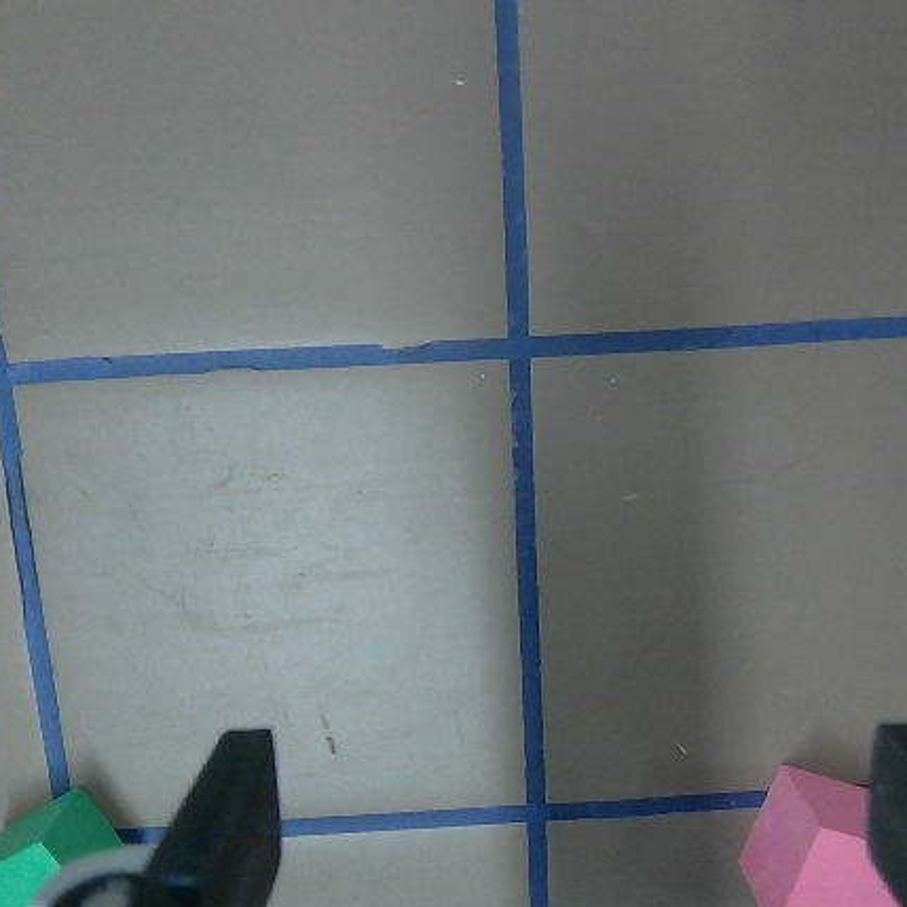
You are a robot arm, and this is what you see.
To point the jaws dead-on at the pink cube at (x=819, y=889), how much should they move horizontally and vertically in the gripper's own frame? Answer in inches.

Right: 5.1 inches and down: 7.8 inches

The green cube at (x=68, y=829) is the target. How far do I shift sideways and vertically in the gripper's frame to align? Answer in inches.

Left: 8.9 inches and down: 7.1 inches

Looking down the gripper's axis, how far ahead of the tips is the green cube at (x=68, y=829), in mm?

280 millimeters

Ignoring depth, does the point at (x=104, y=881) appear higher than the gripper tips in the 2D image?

No

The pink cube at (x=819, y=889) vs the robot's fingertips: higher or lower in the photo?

Lower

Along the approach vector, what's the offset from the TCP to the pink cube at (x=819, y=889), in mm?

266 millimeters

